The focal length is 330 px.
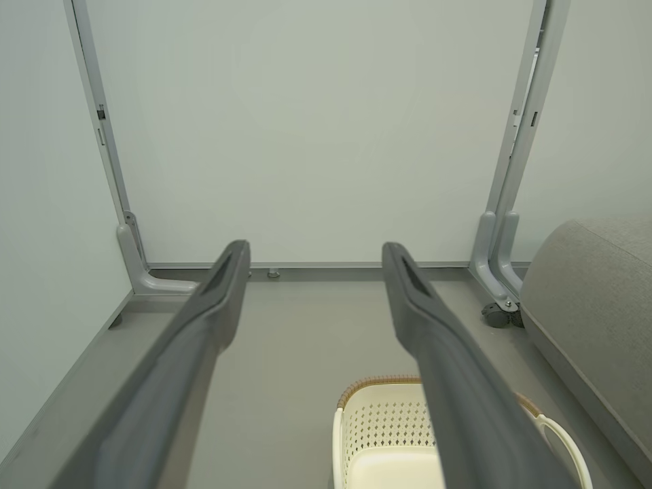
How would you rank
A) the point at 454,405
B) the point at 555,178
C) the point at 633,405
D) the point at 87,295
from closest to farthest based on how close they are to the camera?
1. the point at 454,405
2. the point at 633,405
3. the point at 87,295
4. the point at 555,178

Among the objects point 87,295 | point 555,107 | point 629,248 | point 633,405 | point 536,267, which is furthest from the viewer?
point 555,107

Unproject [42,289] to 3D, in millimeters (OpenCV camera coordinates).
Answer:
(-463, 75, 506)

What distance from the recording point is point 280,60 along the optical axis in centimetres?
70.5

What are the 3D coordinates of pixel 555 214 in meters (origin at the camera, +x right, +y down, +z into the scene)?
(0.628, -0.081, 0.934)

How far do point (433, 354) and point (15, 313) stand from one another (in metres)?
0.622

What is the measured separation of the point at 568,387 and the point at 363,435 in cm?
41.2

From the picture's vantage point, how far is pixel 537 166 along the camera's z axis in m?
0.868

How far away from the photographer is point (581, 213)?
0.935 m

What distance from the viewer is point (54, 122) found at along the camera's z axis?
1.696 ft

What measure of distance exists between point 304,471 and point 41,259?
55.2cm

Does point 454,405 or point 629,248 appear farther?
point 629,248

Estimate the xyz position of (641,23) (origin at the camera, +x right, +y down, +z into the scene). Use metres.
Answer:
(0.710, -0.496, 0.723)

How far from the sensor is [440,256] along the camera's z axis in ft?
3.195

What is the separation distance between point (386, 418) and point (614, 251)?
46.8cm

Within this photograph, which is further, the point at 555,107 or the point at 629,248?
the point at 555,107

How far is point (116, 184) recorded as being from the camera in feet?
2.541

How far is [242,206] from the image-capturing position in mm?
852

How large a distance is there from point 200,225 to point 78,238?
0.309 m

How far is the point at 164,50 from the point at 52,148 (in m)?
0.320

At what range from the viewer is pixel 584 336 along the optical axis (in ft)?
1.913

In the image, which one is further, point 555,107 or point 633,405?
point 555,107

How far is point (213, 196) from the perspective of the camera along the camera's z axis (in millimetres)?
834
